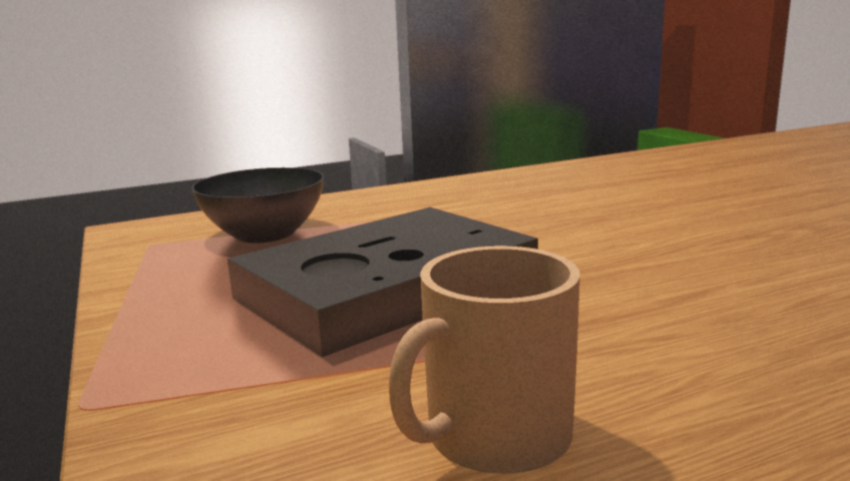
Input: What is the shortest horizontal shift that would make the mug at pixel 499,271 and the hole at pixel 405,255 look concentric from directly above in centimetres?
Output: 19.5
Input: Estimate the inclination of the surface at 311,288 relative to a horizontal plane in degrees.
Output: 0
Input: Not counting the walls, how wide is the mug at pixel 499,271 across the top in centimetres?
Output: 6.9
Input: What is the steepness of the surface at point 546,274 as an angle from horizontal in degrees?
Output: 90
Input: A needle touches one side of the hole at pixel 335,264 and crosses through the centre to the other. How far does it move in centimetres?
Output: 5.2
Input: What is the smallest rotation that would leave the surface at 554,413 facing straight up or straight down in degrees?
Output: 89
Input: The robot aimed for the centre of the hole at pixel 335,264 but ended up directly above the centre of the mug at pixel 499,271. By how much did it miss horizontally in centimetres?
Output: 20.3
